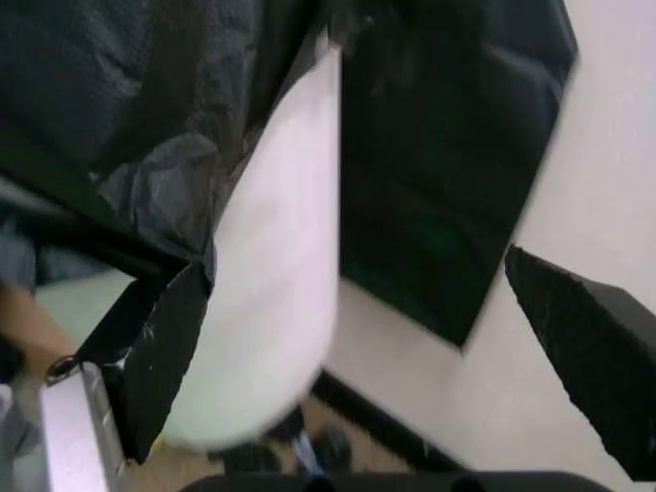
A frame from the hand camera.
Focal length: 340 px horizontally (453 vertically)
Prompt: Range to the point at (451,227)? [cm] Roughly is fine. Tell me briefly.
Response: 37 cm from the camera.

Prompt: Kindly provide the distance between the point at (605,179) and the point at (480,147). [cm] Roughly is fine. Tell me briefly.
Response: I'd say 11 cm.

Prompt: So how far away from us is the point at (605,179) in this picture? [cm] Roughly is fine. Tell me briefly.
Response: I'd estimate 31 cm.

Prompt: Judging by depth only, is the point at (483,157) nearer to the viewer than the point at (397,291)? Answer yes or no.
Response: Yes

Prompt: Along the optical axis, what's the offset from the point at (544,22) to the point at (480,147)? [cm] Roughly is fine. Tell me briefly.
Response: by 5 cm

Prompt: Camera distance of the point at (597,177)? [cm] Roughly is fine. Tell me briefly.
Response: The camera is 32 cm from the point at (597,177).

